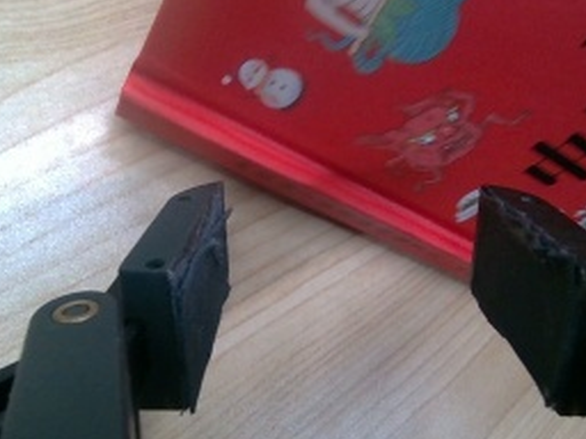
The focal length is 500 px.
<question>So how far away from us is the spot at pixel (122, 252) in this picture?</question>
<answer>11.1 cm.</answer>
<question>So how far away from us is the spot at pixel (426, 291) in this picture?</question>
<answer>14.8 cm.</answer>
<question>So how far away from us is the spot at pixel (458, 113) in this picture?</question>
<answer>10.8 cm.</answer>
